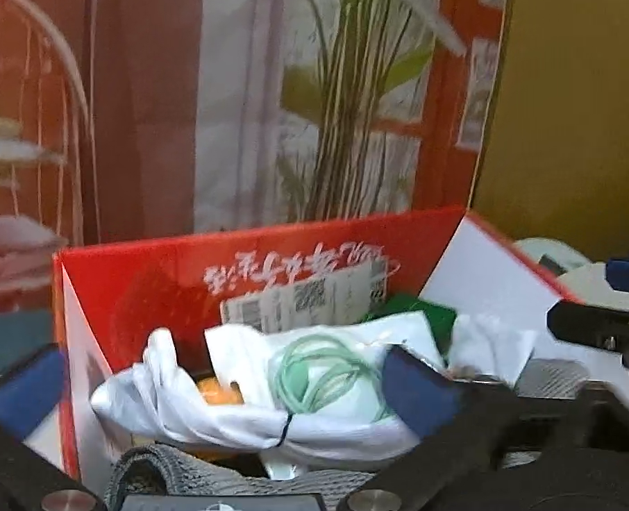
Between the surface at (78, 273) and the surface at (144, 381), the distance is 99 millimetres.
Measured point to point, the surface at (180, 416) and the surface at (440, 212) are 249 millimetres apart.
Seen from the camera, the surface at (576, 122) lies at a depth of 629 millimetres.
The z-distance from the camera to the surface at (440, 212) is 385 millimetres.
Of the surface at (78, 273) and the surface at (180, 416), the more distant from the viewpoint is the surface at (78, 273).
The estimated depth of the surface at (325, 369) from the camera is 313 millimetres.
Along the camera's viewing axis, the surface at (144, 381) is 223 millimetres out.
